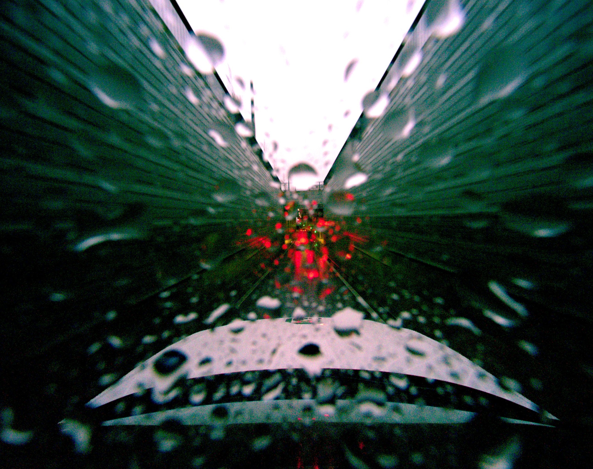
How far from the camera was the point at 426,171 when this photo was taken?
4.59 metres

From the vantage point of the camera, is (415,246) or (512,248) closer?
(512,248)

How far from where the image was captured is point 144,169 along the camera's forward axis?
3162 millimetres

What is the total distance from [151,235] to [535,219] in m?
4.97

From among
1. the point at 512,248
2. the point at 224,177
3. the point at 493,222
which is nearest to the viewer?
the point at 512,248

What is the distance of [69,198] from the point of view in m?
2.15

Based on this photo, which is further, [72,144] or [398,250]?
[398,250]

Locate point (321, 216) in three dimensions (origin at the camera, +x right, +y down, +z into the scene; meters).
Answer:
(2.64, -2.08, 27.85)

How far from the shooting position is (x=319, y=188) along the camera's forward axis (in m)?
27.5

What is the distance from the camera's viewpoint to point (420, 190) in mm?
4878

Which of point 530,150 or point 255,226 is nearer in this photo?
point 530,150

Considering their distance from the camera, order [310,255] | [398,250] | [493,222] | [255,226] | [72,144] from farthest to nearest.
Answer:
[310,255]
[255,226]
[398,250]
[493,222]
[72,144]

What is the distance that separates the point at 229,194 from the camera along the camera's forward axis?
6886 millimetres

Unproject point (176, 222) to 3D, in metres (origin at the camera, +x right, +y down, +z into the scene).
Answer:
(-2.22, -0.19, 3.97)

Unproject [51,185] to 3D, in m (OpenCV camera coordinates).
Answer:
(-2.21, -0.42, 1.97)

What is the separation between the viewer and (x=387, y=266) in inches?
274

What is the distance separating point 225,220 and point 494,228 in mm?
5923

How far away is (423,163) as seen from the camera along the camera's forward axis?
4.65m

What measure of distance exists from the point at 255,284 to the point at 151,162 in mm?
4595

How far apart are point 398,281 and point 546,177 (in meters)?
4.28

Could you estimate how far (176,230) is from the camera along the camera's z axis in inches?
157

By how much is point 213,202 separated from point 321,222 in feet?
74.4

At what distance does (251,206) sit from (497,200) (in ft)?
27.7
